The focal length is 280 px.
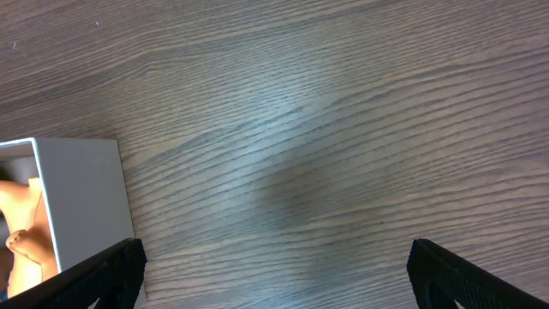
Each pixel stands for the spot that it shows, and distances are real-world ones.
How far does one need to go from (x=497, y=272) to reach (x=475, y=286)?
315 millimetres

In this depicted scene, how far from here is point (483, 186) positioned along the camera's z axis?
291mm

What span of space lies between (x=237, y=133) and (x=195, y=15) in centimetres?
13.7

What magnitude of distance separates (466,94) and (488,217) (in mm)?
132

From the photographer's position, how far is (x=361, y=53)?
294 mm

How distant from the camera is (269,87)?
11.80 inches

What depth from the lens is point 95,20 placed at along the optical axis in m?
0.307

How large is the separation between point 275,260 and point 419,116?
0.715 ft

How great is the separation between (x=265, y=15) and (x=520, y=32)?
265mm

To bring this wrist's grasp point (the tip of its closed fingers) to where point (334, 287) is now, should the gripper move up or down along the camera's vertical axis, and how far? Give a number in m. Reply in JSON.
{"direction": "down", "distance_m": 0.111}

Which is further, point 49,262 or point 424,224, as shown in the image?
point 424,224

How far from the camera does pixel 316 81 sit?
0.297 metres

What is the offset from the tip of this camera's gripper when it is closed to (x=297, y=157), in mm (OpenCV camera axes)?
(27, -30, 205)

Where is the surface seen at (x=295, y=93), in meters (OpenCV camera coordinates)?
(0.025, -0.064, 0.298)

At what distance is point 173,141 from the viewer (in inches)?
12.06

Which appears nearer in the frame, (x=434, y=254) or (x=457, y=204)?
(x=434, y=254)

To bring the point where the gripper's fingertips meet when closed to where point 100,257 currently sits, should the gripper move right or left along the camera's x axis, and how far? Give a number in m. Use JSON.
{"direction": "left", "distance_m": 0.047}

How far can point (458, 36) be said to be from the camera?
288 millimetres

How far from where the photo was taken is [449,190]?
293 millimetres

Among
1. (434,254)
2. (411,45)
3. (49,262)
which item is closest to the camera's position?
(434,254)

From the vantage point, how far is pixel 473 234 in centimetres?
29.3

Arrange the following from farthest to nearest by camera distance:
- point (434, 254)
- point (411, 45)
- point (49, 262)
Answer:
point (411, 45) → point (49, 262) → point (434, 254)

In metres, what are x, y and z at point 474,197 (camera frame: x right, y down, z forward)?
(0.215, 0.047, 0.292)

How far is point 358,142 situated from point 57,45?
0.352 m

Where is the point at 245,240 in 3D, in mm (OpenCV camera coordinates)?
(-29, 96, 306)

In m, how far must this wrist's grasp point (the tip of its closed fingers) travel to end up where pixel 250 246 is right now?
0.222
